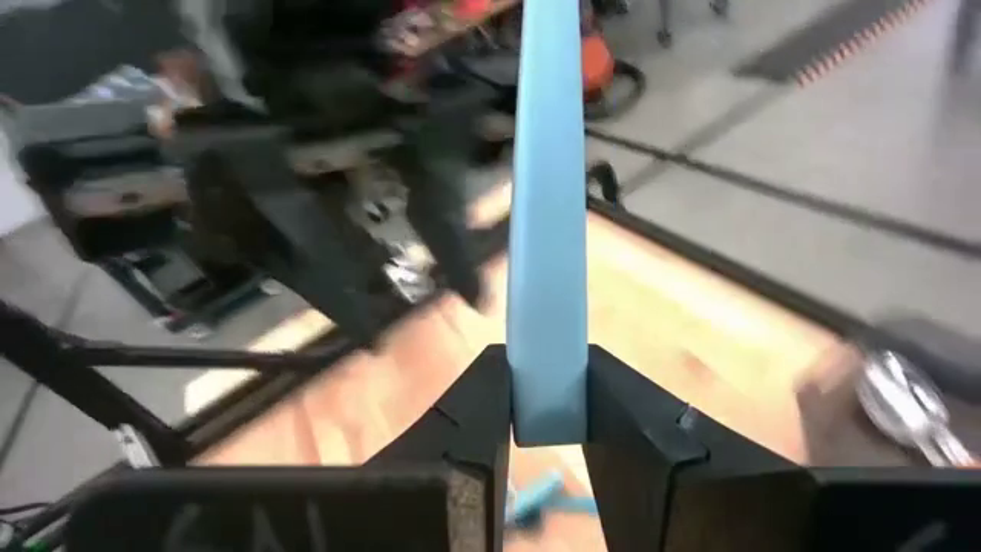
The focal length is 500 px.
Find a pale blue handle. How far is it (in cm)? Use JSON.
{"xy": [546, 269], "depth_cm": 9.5}
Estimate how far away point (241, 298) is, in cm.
276.7
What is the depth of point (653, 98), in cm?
305.2
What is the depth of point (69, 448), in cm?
230.1
